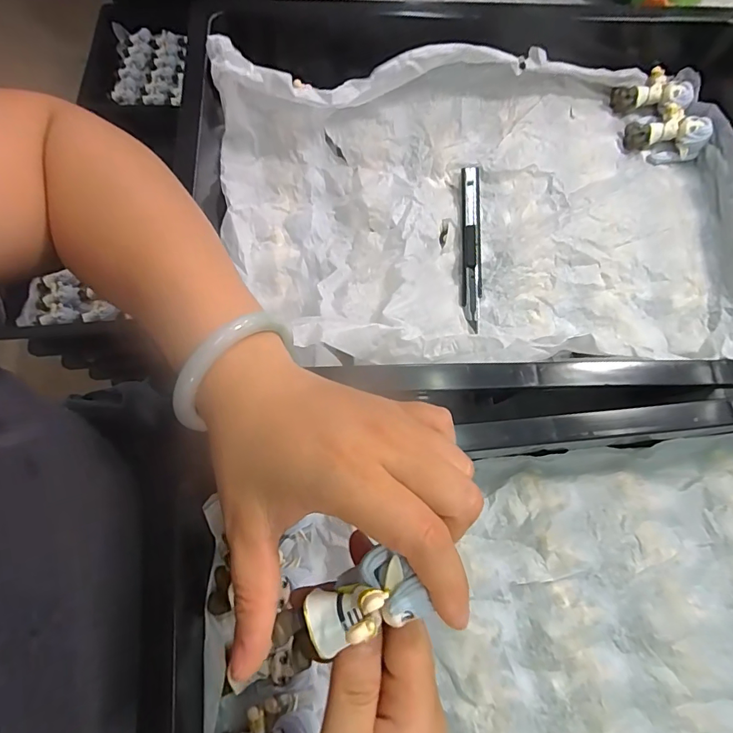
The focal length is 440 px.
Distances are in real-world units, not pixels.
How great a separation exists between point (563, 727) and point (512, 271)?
30.1 cm

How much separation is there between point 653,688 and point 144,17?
141.1 cm

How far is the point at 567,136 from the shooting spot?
375 millimetres

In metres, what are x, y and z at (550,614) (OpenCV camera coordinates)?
(0.120, 0.162, 0.286)

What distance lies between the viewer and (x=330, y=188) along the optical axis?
363mm

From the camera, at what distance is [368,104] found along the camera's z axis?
0.358 m

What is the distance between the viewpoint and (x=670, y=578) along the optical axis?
11.39 inches

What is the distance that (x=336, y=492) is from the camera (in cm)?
14.7

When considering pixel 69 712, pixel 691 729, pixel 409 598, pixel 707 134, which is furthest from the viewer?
pixel 707 134

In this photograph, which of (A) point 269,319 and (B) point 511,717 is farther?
(B) point 511,717

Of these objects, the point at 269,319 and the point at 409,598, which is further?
the point at 269,319

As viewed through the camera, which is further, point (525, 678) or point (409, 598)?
point (525, 678)

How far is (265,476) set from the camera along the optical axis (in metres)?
0.158

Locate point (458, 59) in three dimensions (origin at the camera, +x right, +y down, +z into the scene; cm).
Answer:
(7.1, -23.8, 33.9)

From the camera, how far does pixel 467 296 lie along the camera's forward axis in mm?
337

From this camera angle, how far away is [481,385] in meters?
0.262

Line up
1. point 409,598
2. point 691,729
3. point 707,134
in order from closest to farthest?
point 409,598 → point 691,729 → point 707,134

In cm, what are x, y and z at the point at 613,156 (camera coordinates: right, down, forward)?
(21.1, -17.8, 37.3)

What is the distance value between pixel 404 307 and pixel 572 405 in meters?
0.128

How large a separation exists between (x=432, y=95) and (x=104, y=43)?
108.8cm

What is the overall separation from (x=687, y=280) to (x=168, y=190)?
1.241 ft

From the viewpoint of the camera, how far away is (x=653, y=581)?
29.0cm

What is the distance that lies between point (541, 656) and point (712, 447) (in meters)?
0.191
